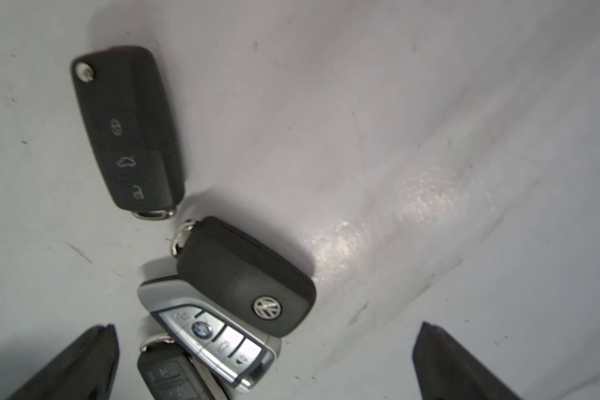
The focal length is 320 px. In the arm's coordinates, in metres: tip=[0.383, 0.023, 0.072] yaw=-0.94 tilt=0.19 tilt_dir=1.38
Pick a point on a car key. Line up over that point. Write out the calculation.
Car key: at (114, 76)
Going straight down, the gripper lands at: (286, 237)
Offset right in the image ≈ -0.061 m
Offset up in the image ≈ 0.068 m
Image right, in the arm's axes = (cos(yaw), sin(yaw)) = (cos(-0.94), sin(-0.94)) = (0.590, -0.808)
Image up, in the arm's axes = (-sin(yaw), cos(yaw)) = (0.808, 0.590)
Move = offset right · image right + offset up · image up = -0.061 · (0.590, -0.808) + 0.068 · (0.808, 0.590) = (0.019, 0.089) m
New position = tip + move = (0.383, 0.023) + (0.019, 0.089) = (0.402, 0.112) m
Distance to move = √(0.019² + 0.089²) = 0.091 m
Already lined up (within 0.02 m)? 0.091 ≥ 0.02, so no
